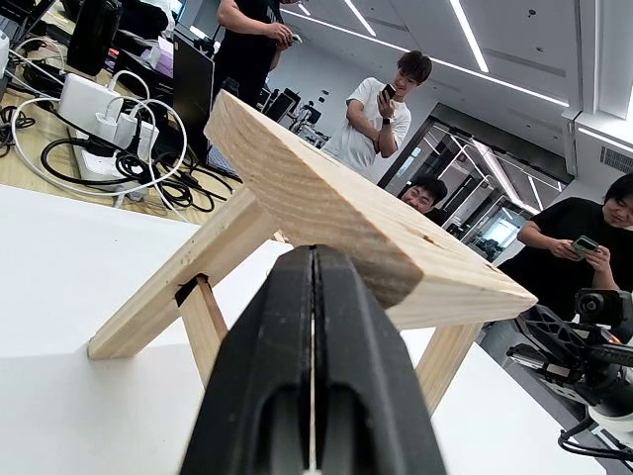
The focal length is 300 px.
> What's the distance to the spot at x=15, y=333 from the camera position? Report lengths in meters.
Approximately 0.223 meters.
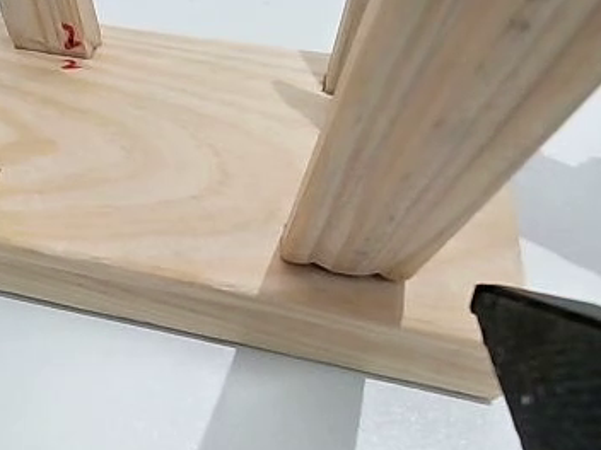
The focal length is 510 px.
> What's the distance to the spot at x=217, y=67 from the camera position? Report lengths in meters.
Approximately 0.198 meters.
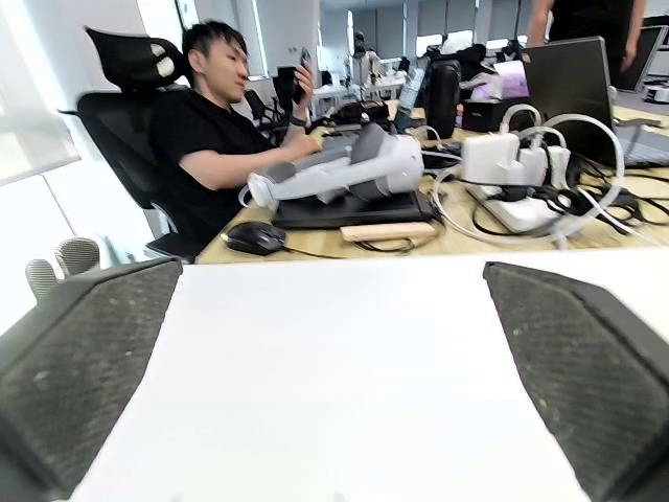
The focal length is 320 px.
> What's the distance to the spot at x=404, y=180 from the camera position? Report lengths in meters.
Approximately 0.494 meters.
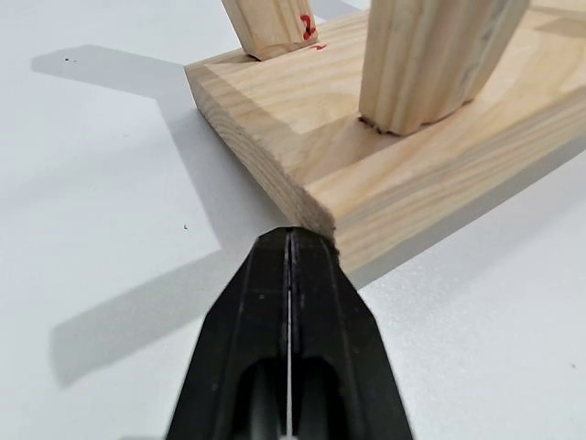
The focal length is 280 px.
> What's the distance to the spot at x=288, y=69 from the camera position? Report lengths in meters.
Approximately 0.145 meters.
